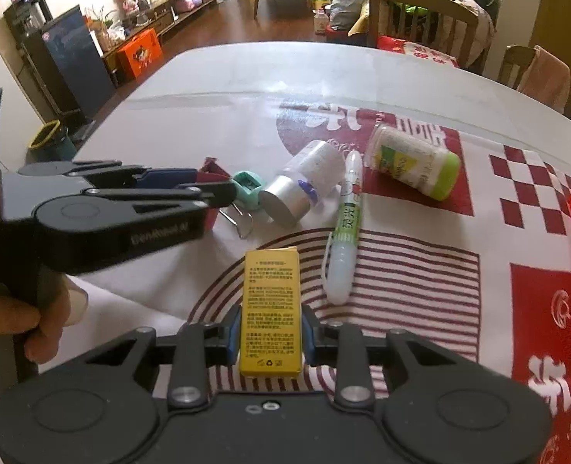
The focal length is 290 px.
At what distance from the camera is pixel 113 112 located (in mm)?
356

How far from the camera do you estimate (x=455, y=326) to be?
0.175m

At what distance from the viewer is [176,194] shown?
141 mm

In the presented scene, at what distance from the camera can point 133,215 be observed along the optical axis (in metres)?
0.106

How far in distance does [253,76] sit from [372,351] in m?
0.383

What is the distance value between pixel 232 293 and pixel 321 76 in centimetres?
30.9

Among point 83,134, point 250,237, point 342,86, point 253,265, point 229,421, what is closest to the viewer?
point 229,421

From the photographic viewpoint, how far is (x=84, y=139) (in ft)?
4.969

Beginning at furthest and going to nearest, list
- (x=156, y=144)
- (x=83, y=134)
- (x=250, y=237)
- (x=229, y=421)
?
1. (x=83, y=134)
2. (x=156, y=144)
3. (x=250, y=237)
4. (x=229, y=421)

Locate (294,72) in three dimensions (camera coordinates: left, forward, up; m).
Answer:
(-0.015, 0.357, 0.223)

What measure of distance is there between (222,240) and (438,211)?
0.185 metres

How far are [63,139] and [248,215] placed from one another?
1726 millimetres

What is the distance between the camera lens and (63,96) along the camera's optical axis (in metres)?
1.365

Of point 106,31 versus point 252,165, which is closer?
point 252,165

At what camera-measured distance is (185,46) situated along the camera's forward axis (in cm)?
215.9

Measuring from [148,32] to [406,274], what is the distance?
107.37 inches

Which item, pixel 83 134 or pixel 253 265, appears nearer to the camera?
pixel 253 265

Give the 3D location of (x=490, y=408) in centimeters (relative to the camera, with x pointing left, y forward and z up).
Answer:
(-4.7, 4.3, -3.8)

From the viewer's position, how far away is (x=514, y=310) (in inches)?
6.83

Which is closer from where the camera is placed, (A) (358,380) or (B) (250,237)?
(A) (358,380)

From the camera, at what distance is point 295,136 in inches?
11.14

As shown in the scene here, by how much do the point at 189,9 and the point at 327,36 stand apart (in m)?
1.798

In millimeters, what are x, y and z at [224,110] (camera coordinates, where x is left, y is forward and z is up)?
(72, 318, 146)
